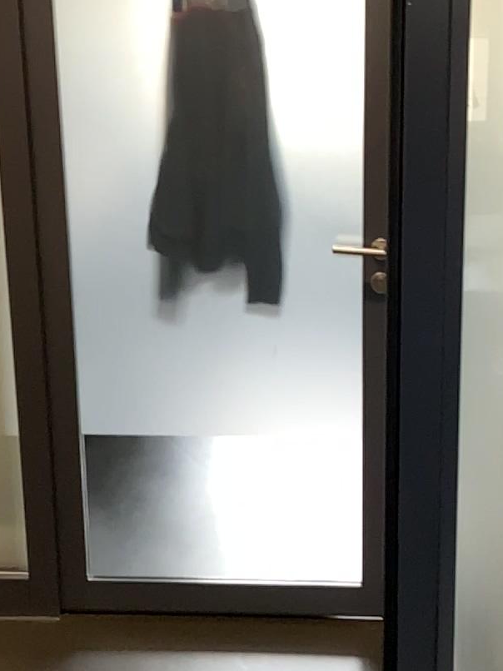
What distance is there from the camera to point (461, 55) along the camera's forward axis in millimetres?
1362

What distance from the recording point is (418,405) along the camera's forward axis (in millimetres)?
1426

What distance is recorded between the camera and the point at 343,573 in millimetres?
3624

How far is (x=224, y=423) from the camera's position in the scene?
11.5ft

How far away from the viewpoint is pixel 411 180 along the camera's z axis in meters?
1.36

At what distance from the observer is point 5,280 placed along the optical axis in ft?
11.4

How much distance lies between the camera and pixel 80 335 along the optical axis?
3.46 meters

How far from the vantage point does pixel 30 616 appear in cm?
362

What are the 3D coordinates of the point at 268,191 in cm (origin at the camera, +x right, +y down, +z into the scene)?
(4, -36, 335)

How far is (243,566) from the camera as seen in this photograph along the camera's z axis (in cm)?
379
